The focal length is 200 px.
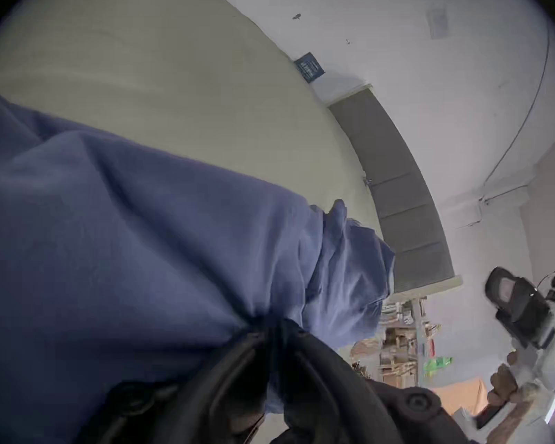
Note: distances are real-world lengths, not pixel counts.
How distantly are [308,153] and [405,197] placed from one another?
655 mm

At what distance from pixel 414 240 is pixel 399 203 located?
175mm

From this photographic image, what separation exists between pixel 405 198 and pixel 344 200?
1.707 ft

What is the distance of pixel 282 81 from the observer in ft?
1.337

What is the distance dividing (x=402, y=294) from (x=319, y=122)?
74.0cm

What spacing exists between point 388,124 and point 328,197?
2.811ft

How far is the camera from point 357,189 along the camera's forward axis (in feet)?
2.003

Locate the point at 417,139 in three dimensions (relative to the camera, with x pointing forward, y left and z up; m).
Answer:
(1.507, -1.348, 0.836)

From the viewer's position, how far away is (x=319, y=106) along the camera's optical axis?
0.765 m

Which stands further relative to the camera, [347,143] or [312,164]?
[347,143]

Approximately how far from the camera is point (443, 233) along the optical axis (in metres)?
0.640

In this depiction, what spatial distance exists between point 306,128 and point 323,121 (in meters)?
0.270

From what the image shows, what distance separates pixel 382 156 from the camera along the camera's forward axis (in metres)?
0.840

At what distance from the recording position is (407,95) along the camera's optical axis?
1.070m

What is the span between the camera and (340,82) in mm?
1007

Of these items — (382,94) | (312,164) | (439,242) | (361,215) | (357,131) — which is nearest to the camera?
(312,164)

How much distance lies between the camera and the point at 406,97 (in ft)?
3.563

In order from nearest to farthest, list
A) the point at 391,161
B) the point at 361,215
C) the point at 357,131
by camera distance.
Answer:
1. the point at 361,215
2. the point at 391,161
3. the point at 357,131

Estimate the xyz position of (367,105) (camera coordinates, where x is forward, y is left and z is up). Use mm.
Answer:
(944, -513, 688)

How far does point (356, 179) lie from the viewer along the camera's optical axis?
25.59 inches

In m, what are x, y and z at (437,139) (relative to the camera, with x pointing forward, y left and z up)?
(1.481, -1.635, 0.897)

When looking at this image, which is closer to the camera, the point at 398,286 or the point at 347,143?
the point at 398,286
